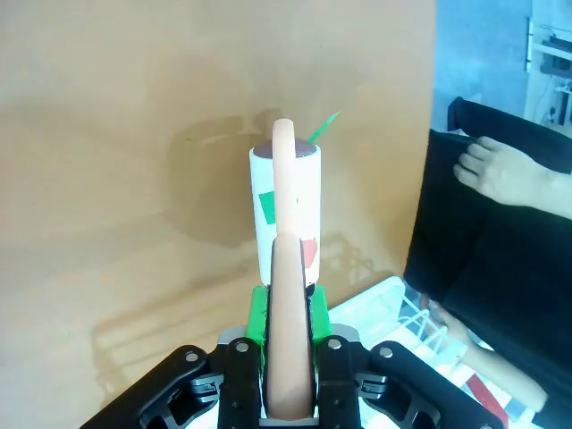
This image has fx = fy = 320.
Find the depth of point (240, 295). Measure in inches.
About 11.5 in
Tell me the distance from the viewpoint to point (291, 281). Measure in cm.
About 13.5 cm
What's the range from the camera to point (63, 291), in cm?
About 19.7 cm
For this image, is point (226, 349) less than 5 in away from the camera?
Yes
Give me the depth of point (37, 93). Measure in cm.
About 13.6 cm
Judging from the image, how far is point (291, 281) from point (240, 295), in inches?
About 6.6 in
